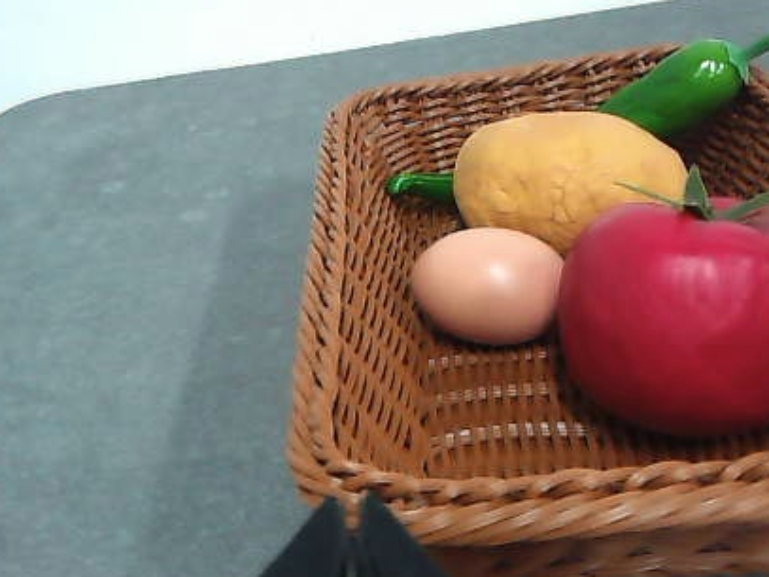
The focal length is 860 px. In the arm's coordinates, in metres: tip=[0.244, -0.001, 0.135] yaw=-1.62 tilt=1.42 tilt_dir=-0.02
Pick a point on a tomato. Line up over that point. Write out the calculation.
Tomato: at (692, 318)
Going straight down, the gripper lands: below the image
Offset right in the image ≈ 0.084 m
Offset up in the image ≈ 0.107 m
Image right, in the arm's axes = (cos(yaw), sin(yaw)) = (cos(-1.62), sin(-1.62)) = (-0.049, -0.999)
Image up, in the arm's axes = (-sin(yaw), cos(yaw)) = (0.999, -0.049)
Move = offset right × image right + offset up × image up = 0.084 × (-0.049, -0.999) + 0.107 × (0.999, -0.049) = (0.103, -0.089) m
Target = tip + move = (0.244, -0.001) + (0.103, -0.089) = (0.347, -0.090) m
Distance to move = √(0.103² + (-0.089)²) = 0.136 m
Lined up before the move (within 0.02 m)? 0.136 ≥ 0.02, so no
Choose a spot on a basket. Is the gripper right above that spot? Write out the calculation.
Basket: at (524, 489)
Going straight down, the gripper lands: below the image
Offset right in the image ≈ 0.031 m
Offset up in the image ≈ 0.059 m
Image right, in the arm's axes = (cos(yaw), sin(yaw)) = (cos(-1.62), sin(-1.62)) = (-0.049, -0.999)
Image up, in the arm's axes = (-sin(yaw), cos(yaw)) = (0.999, -0.049)
Move = offset right × image right + offset up × image up = 0.031 × (-0.049, -0.999) + 0.059 × (0.999, -0.049) = (0.057, -0.034) m
Target = tip + move = (0.244, -0.001) + (0.057, -0.034) = (0.301, -0.035) m
Distance to move = √(0.057² + (-0.034)²) = 0.066 m
Lined up (within 0.02 m)? 0.066 ≥ 0.02, so no
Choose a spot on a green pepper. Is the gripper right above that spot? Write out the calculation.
Green pepper: at (698, 78)
Going straight down, the gripper lands: below the image
Offset right in the image ≈ 0.142 m
Offset up in the image ≈ 0.274 m
Image right, in the arm's axes = (cos(yaw), sin(yaw)) = (cos(-1.62), sin(-1.62)) = (-0.049, -0.999)
Image up, in the arm's axes = (-sin(yaw), cos(yaw)) = (0.999, -0.049)
Move = offset right × image right + offset up × image up = 0.142 × (-0.049, -0.999) + 0.274 × (0.999, -0.049) = (0.267, -0.155) m
Target = tip + move = (0.244, -0.001) + (0.267, -0.155) = (0.511, -0.156) m
Distance to move = √(0.267² + (-0.155)²) = 0.309 m
Lined up (within 0.02 m)? 0.309 ≥ 0.02, so no
